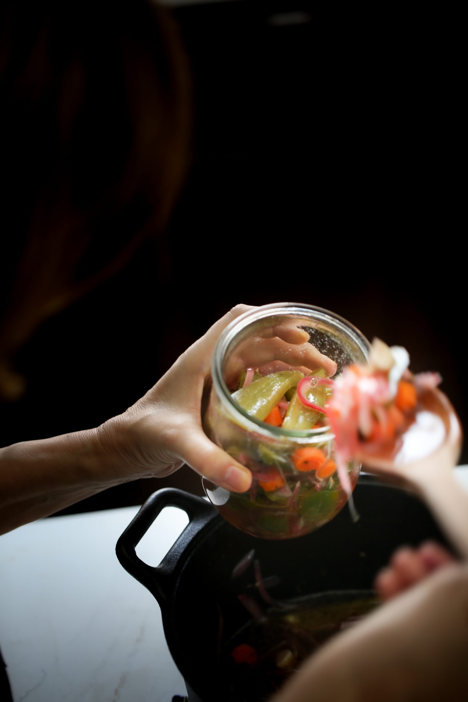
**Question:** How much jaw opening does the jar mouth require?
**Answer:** roughly 9.1 cm

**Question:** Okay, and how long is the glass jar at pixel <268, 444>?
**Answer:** roughly 14.1 cm

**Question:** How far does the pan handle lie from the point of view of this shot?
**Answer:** roughly 50.7 cm

